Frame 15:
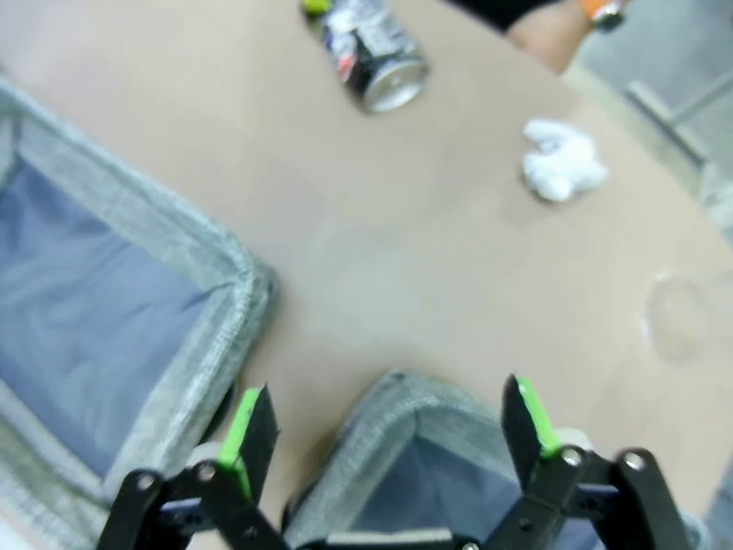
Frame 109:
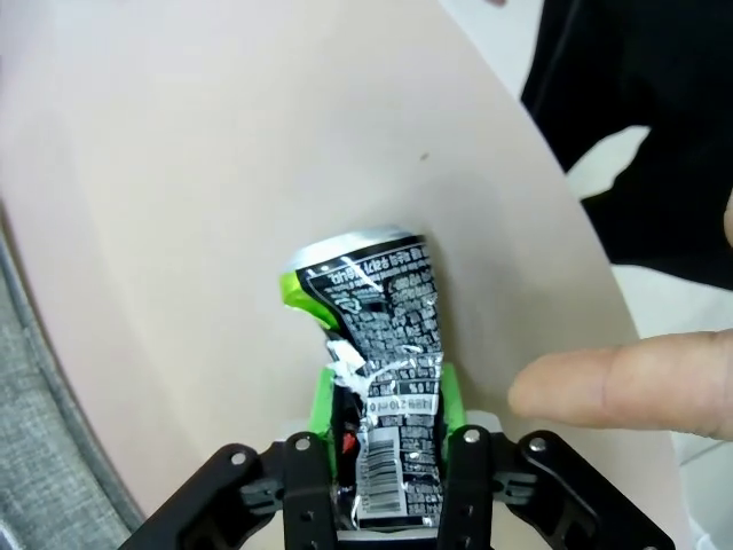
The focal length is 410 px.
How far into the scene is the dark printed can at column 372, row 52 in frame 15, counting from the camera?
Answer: 246 mm from the camera.
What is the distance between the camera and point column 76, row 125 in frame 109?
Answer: 190 mm or so.
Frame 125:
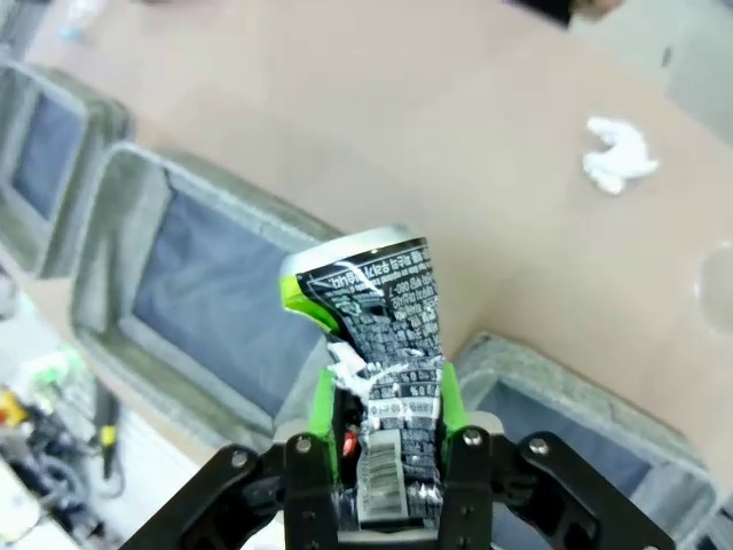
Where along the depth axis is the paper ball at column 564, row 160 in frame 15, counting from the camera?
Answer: Around 265 mm.
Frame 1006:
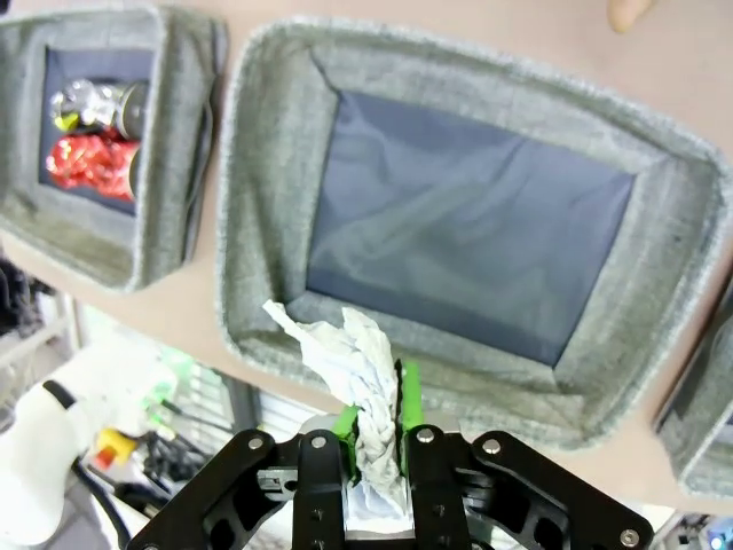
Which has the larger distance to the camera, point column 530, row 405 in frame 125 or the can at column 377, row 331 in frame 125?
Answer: That's point column 530, row 405 in frame 125.
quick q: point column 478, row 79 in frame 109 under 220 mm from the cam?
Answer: Yes
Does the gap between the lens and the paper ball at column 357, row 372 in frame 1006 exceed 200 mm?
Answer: No
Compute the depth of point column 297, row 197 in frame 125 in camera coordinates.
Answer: About 383 mm.
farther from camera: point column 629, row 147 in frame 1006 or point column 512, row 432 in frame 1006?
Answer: Point column 512, row 432 in frame 1006 is further away.
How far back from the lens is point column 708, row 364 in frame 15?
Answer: Roughly 296 mm.
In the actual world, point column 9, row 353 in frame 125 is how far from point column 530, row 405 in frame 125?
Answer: 798 mm or so.
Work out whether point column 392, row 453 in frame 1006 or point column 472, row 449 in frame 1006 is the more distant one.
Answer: Point column 392, row 453 in frame 1006 is farther.
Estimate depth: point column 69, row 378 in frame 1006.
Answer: Around 466 mm.
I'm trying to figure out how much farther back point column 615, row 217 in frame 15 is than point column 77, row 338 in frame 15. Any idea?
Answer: Depth difference is 57 mm.
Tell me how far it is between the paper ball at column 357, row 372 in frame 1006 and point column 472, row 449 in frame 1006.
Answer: Estimated: 44 mm.
